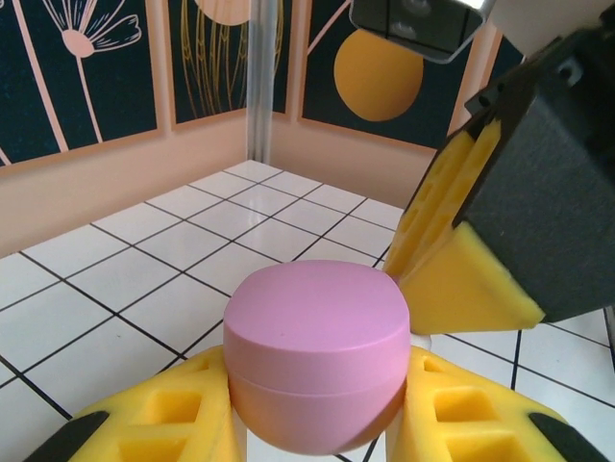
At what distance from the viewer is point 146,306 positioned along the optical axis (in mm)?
438

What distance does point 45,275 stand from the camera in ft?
1.525

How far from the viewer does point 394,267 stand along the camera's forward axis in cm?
13.4

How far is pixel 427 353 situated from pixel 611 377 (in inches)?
18.47

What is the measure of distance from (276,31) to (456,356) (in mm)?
696

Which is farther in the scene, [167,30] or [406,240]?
[167,30]

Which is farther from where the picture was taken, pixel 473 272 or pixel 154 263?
pixel 154 263

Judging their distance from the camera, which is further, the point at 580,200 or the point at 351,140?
the point at 351,140

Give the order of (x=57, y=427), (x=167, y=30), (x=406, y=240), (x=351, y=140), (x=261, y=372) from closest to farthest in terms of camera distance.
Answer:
1. (x=261, y=372)
2. (x=406, y=240)
3. (x=57, y=427)
4. (x=167, y=30)
5. (x=351, y=140)

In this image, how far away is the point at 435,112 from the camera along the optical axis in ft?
2.280

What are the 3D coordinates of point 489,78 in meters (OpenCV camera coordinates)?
(0.309, -0.260, 0.633)

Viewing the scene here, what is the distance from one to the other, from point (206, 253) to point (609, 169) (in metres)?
0.499

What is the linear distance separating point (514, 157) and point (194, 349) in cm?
36.9

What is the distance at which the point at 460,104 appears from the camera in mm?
669

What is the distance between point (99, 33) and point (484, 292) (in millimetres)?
604

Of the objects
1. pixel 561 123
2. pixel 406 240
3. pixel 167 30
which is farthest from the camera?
pixel 167 30

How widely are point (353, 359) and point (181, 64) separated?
0.701 metres

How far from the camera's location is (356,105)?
76.2cm

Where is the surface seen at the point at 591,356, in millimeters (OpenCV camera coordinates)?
(332, 143, 437)

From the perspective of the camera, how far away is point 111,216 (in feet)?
1.973

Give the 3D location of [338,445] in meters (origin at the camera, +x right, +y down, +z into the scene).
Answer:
(0.006, 0.039, 0.070)

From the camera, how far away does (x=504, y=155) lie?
0.092m

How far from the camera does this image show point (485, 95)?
0.142 metres
